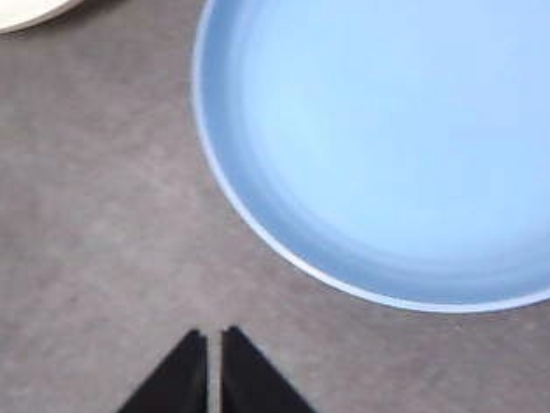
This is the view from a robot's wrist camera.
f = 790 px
Query: What's the camera depth reading for the surface at [361, 357]? Use centimetres. Number only.
Result: 31.9
Query: Estimate how far from the lens the surface at [162, 235] is. Use centimetres. Number only.
Result: 34.7
Query: what is distance of the surface at [435, 41] to the camera
Use centimetres. Number only.
Result: 33.4
